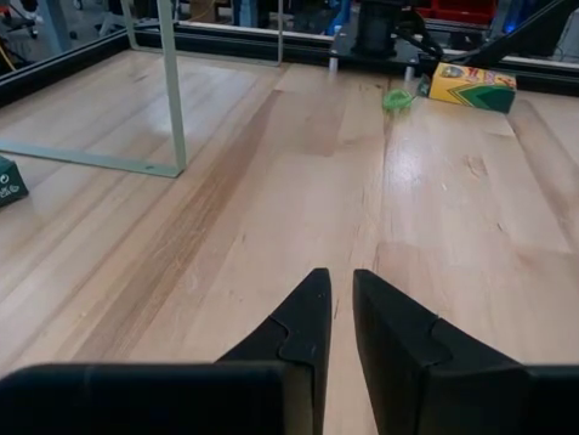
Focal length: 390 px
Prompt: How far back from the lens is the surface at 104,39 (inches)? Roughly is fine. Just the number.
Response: 22

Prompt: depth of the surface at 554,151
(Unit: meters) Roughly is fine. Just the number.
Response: 0.38

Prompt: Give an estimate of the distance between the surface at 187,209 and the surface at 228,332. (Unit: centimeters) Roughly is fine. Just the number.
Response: 11

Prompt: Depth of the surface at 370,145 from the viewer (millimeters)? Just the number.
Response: 375

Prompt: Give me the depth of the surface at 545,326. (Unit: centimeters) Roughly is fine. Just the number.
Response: 21

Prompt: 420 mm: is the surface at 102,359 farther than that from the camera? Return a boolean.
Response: False

